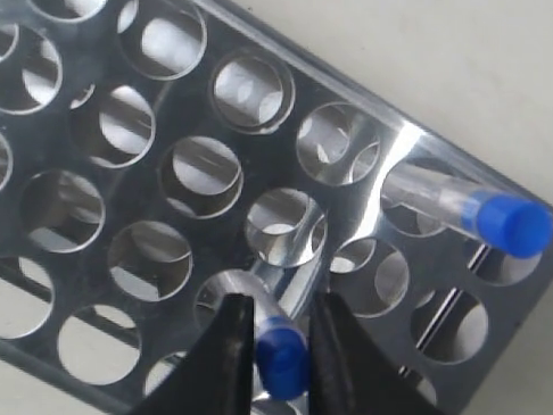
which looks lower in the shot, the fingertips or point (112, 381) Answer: Point (112, 381)
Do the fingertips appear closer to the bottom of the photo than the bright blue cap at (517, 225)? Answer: Yes
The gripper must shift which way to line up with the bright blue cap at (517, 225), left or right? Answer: Right
